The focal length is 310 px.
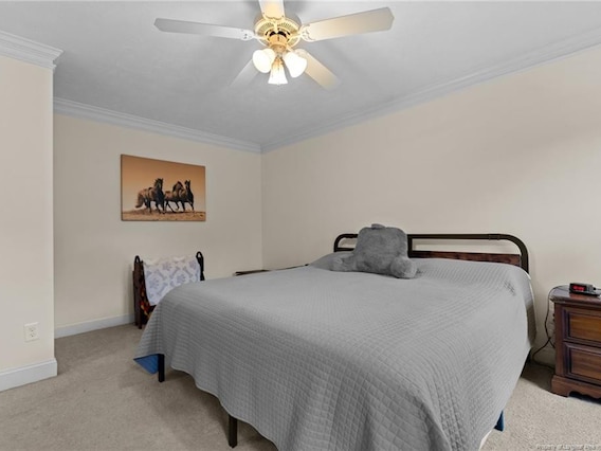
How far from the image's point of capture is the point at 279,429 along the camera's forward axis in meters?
1.27

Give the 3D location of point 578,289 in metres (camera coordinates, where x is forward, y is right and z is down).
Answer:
(1.95, 1.78, 0.41)

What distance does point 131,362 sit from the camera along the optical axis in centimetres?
262

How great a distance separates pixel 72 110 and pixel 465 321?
400 centimetres

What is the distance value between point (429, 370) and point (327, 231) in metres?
2.97

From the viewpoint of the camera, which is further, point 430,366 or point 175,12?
point 175,12

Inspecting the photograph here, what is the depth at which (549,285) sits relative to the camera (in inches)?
91.1

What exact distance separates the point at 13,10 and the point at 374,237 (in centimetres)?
295

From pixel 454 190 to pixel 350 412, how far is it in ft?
7.87

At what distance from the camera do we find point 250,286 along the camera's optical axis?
221 centimetres

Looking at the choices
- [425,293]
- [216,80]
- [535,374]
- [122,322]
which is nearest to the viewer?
[425,293]

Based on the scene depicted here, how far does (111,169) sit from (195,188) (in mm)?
969

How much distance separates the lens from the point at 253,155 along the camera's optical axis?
489 centimetres

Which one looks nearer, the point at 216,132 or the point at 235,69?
the point at 235,69

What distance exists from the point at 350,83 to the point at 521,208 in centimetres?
180

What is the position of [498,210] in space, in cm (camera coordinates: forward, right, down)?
(257, 167, -13)

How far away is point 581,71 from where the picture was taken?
2.19 m

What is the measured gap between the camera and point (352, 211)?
3660 millimetres

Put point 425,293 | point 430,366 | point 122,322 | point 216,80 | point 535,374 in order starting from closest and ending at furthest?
1. point 430,366
2. point 425,293
3. point 535,374
4. point 216,80
5. point 122,322

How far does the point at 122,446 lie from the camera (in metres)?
1.63

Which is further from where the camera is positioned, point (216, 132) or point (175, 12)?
point (216, 132)

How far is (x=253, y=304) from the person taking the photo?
1.72 meters

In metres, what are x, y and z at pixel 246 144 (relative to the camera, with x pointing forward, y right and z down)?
(4.73, -0.81, -1.22)
